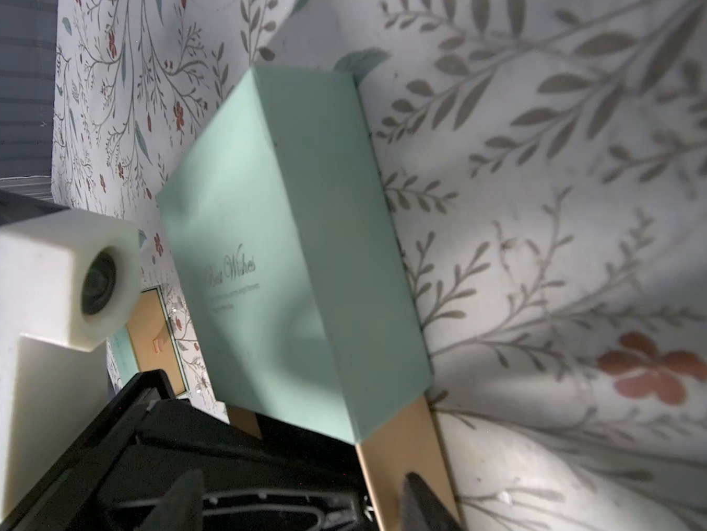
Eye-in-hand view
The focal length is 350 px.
Homework: in the wrist camera image, how far above or below the gripper axis is the box at pixel [271, 200]? Reply in plain English.
Answer: The up/down move of the end effector in its own frame that lines it up with the box at pixel [271, 200] is 68 mm up.
Work out how far left or right the box at pixel [271, 200] is from the claw. Reply in plain English.
Answer: The lateral shift required before the jaws line up with the box at pixel [271, 200] is 9 mm to the left.
Camera-to-box at pixel [271, 200] range? Reply in plain English.
Answer: The photo places the box at pixel [271, 200] at a depth of 88 mm.
